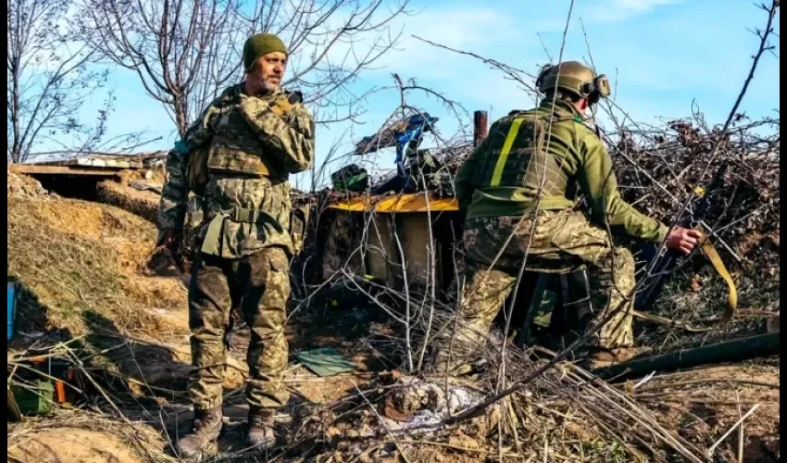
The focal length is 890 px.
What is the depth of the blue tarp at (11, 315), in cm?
528.1
